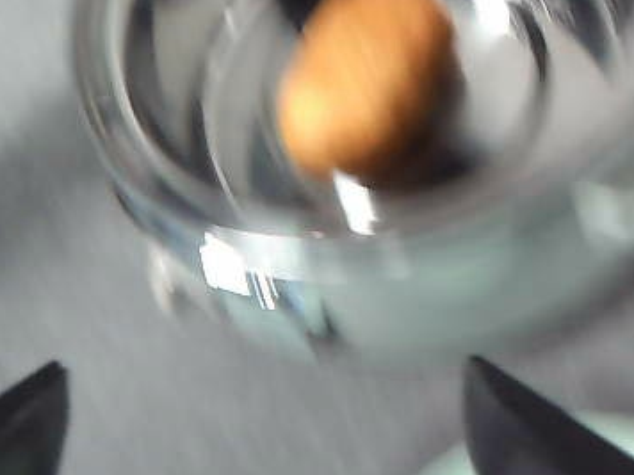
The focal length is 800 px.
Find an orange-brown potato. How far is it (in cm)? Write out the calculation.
Pixel: (373, 66)
Opposite edges: (303, 40), (432, 112)
Apparent size = √((432 − 303)² + (112 − 40)²) = 148 px
Actual size ≈ 6.3 cm
Distance = focal length × actual size / apparent size = 800 × 6.3 / 148 = 34.1 cm
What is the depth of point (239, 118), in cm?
40.0
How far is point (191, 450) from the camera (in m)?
0.39
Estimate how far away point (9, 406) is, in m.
0.11
